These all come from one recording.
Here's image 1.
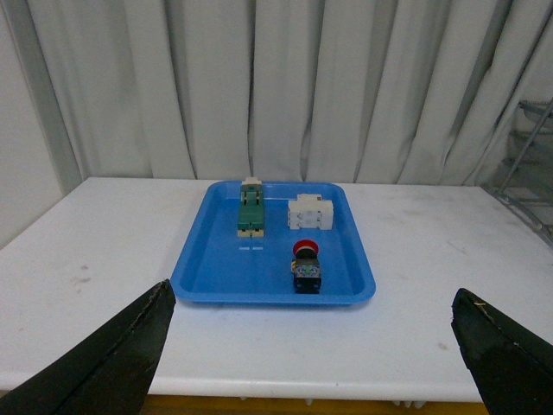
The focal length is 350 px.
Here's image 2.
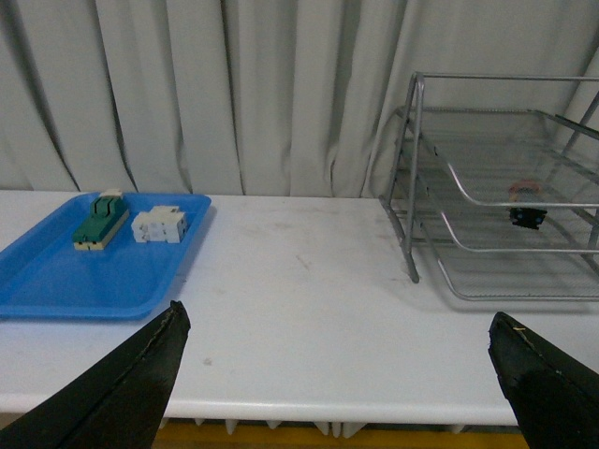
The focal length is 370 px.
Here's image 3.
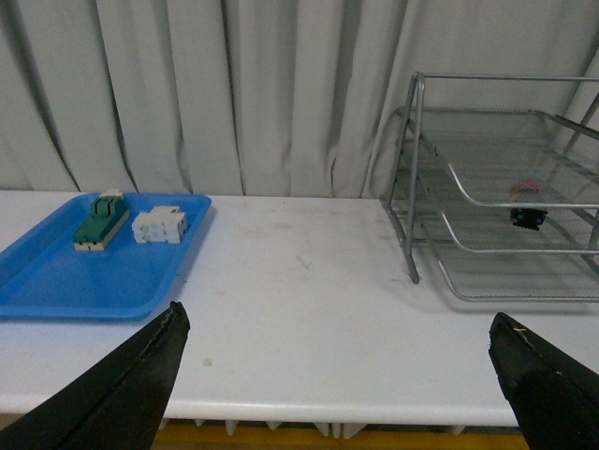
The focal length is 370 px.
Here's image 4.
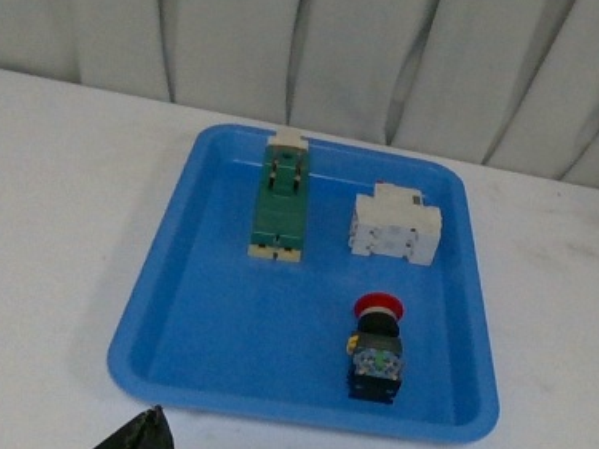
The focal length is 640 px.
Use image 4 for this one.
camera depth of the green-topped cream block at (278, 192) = 56.0 centimeters
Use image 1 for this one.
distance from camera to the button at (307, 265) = 46.9 centimeters
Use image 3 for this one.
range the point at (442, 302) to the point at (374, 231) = 19.3 centimeters
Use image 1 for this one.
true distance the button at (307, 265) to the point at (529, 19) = 54.7 centimeters
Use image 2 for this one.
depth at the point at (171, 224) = 58.3 centimeters
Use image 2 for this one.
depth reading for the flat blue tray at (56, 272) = 54.4 centimeters
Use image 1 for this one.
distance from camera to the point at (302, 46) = 58.6 centimeters
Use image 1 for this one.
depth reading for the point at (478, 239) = 58.6 centimeters
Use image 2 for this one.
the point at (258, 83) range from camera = 62.6 centimeters
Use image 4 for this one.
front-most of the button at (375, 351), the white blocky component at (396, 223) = The button
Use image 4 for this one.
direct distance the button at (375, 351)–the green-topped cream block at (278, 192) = 18.2 centimeters
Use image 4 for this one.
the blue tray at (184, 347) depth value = 45.6 centimeters
